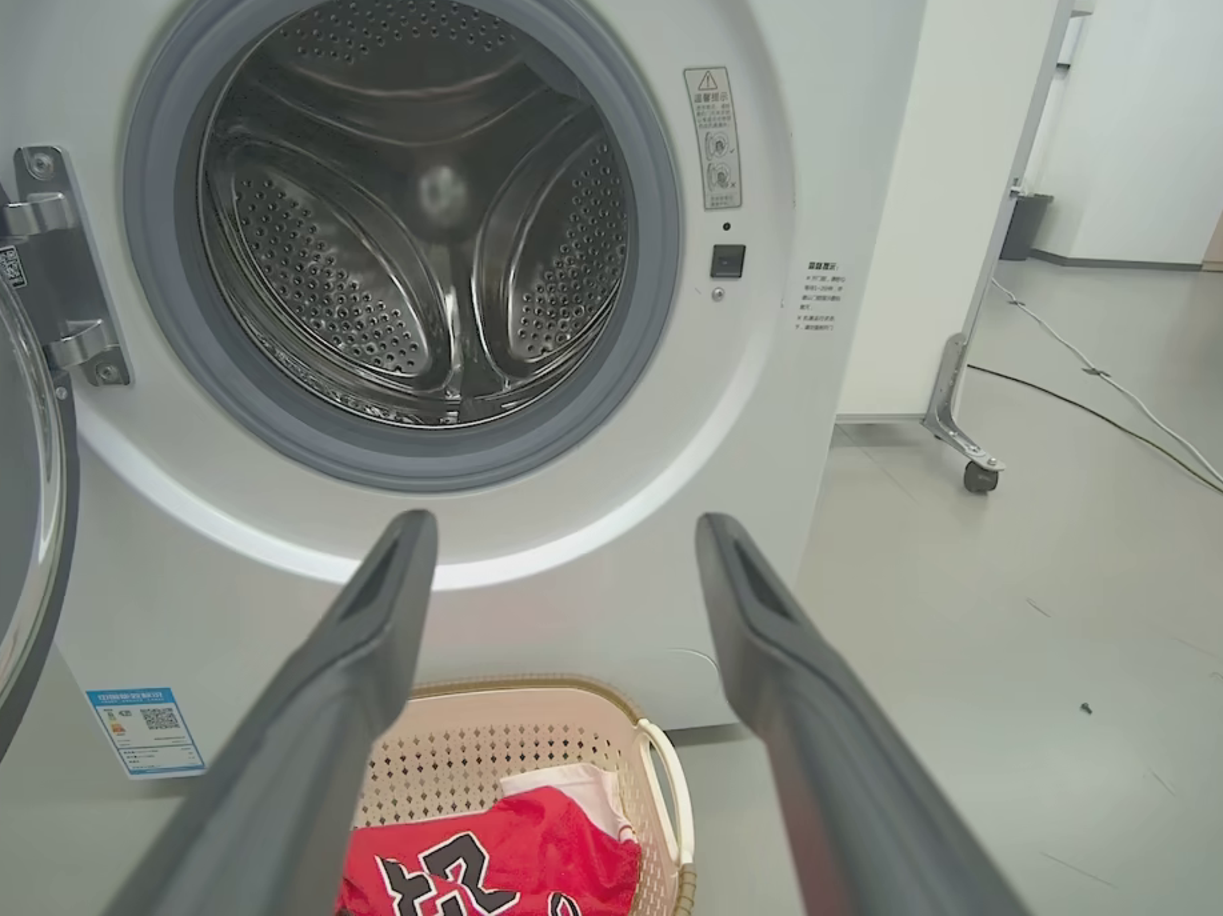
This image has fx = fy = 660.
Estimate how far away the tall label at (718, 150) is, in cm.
35.8
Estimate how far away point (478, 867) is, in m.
0.437
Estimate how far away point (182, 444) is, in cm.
43.3
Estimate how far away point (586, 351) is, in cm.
45.8
